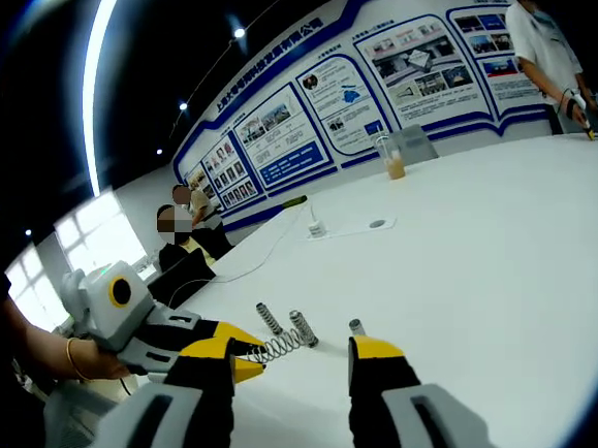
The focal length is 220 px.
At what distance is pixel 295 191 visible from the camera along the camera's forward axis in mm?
2875

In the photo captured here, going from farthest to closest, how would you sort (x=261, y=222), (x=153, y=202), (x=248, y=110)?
(x=153, y=202), (x=261, y=222), (x=248, y=110)

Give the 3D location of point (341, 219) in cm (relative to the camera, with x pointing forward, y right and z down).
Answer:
(65.2, 12.9, -1.5)

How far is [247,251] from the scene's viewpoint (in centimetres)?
80.6

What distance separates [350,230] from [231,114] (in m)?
2.933

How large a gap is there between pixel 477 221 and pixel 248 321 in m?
0.463

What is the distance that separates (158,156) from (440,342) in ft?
18.075

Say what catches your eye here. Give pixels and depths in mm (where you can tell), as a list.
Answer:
- spring (279, 345)
- cup (395, 158): 748 mm

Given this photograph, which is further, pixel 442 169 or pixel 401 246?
pixel 442 169

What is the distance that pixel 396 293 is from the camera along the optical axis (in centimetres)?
26.5

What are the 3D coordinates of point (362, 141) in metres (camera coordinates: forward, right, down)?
(2.062, 0.649, -0.851)

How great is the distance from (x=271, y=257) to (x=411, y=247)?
1.319ft

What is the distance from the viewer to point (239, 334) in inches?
6.28

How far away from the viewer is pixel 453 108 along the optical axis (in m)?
1.370

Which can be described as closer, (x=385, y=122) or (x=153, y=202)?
(x=385, y=122)

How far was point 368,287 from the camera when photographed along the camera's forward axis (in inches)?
12.10

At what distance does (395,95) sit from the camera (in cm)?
162.4

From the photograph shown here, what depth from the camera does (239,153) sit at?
3.036 m
